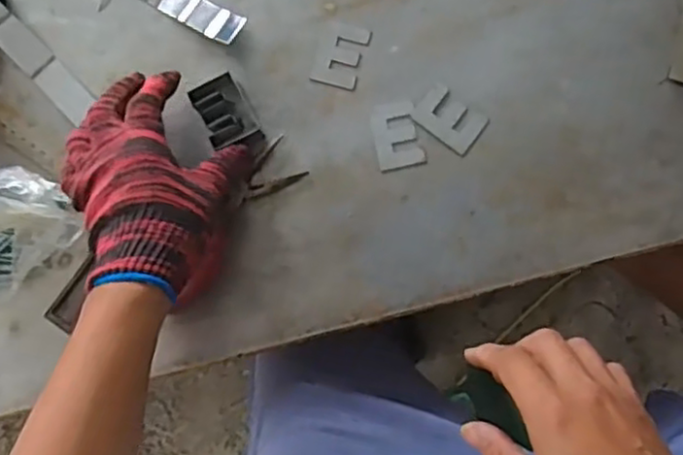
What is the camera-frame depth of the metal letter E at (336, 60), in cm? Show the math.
Opposite edges: (350, 24), (331, 86)
Physical size parallel to the image plane ≈ 5.3 cm
Apparent size = √((350 - 331)² + (86 - 24)²) = 65 px
Focal length ≈ 680 px
Depth = focal length × physical size / apparent size = 680 × 5.3 / 65 = 55.4 cm
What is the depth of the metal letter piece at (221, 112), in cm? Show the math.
Opposite edges: (218, 75), (256, 153)
Physical size parallel to the image plane ≈ 6.8 cm
Apparent size = √((256 - 218)² + (153 - 75)²) = 87 px
Depth = focal length × physical size / apparent size = 680 × 6.8 / 87 = 53.1 cm
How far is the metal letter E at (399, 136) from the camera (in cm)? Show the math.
Opposite edges: (390, 103), (405, 169)
Physical size parallel to the image plane ≈ 5.4 cm
Apparent size = √((405 - 390)² + (169 - 103)²) = 68 px
Depth = focal length × physical size / apparent size = 680 × 5.4 / 68 = 54.0 cm
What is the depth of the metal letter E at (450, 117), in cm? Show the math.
Opposite edges: (420, 98), (476, 140)
Physical size parallel to the image plane ≈ 5.7 cm
Apparent size = √((476 - 420)² + (140 - 98)²) = 70 px
Depth = focal length × physical size / apparent size = 680 × 5.7 / 70 = 55.4 cm
